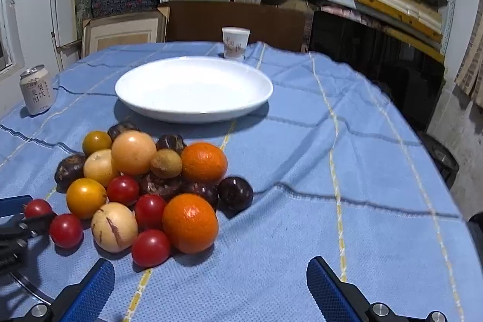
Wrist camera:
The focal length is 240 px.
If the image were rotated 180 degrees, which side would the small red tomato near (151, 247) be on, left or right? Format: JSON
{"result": "right"}

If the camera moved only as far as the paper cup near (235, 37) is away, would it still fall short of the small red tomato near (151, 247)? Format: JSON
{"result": "no"}

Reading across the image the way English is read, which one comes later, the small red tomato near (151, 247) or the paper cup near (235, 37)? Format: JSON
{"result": "the paper cup"}

